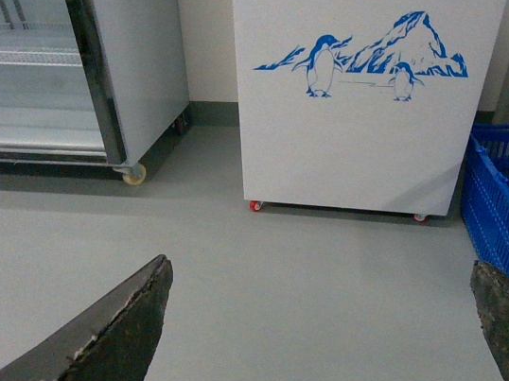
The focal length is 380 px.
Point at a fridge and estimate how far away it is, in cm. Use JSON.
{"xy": [363, 84], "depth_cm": 74.8}
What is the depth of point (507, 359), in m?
0.085
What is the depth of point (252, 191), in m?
0.907
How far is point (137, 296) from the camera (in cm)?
8.1
